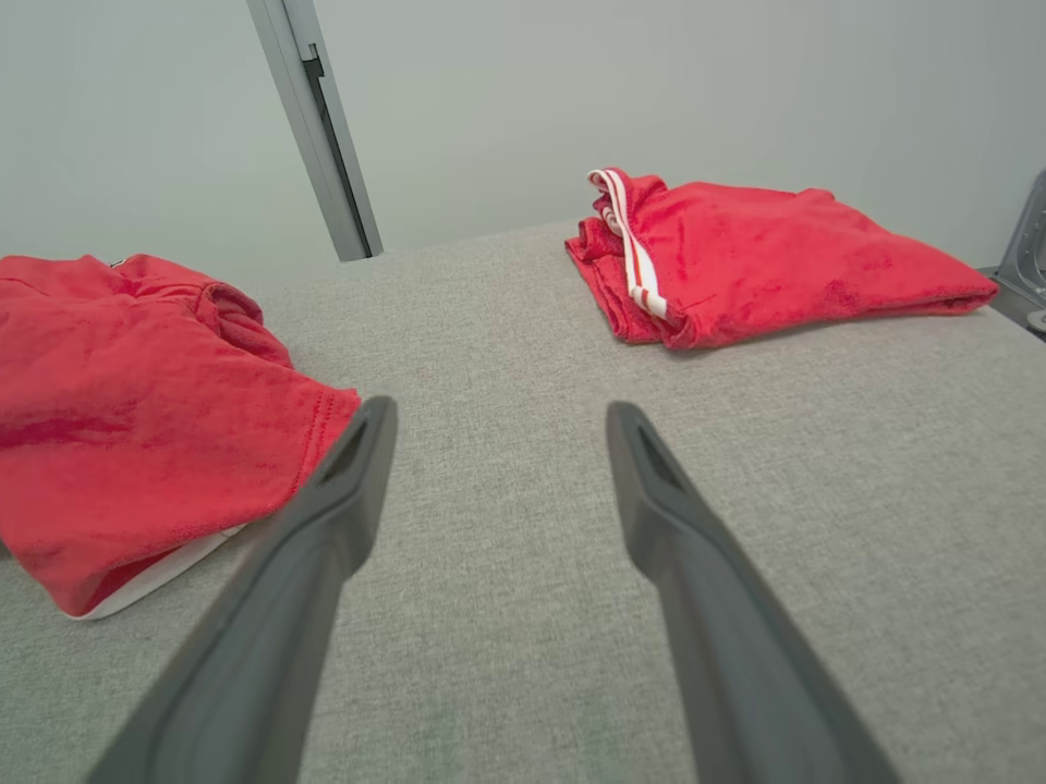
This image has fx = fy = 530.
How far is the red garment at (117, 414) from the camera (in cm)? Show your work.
Real span ≈ 13.1 cm
Edges: (22, 565), (206, 276)
Apparent span = √((206 − 22)² + (565 − 276)²) = 343 px
Depth = focal length × real span ÷ apparent span = 530 × 13.1 ÷ 343 = 20.2 cm
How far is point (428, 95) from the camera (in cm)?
60.9
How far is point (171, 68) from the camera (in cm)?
56.4
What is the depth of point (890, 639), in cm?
16.3
